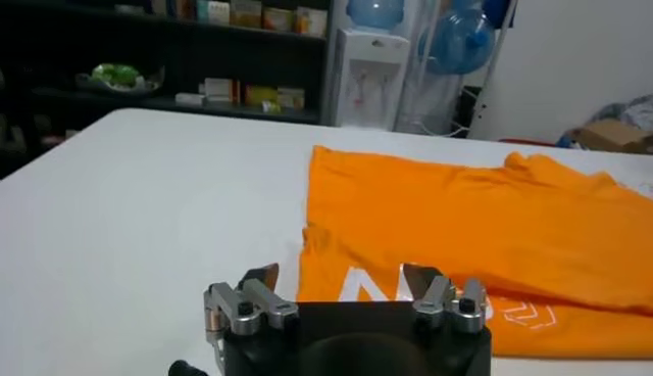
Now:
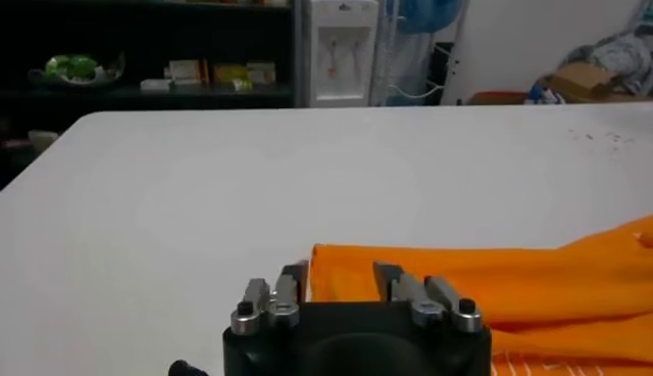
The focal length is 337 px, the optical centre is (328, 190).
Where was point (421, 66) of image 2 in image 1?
[448, 108]
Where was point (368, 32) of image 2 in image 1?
[398, 69]
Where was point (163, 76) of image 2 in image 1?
[198, 91]
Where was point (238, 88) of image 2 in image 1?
[266, 109]
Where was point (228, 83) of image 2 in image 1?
[257, 104]
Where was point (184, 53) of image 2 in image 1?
[219, 73]
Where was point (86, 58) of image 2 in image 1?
[129, 68]
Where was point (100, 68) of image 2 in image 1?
[141, 78]
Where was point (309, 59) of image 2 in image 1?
[338, 89]
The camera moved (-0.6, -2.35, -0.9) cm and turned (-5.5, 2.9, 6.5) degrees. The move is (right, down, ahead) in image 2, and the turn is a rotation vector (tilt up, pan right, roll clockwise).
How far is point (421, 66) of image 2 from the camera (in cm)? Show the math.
In image 1: (448, 108)
Lens distortion: small
Without the rotation = (448, 108) rotated by (5.5, -2.9, -6.5) degrees = (420, 62)
Shift in y = 62 − 66 = -4 px, too small to triangulate
Depth by eye ≈ 200.0 cm
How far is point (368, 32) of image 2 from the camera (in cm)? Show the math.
In image 1: (398, 69)
Lens distortion: small
Without the rotation = (398, 69) rotated by (5.5, -2.9, -6.5) degrees = (366, 26)
Shift in y = 26 − 32 = -6 px, too small to triangulate
Depth by eye ≈ 149.6 cm
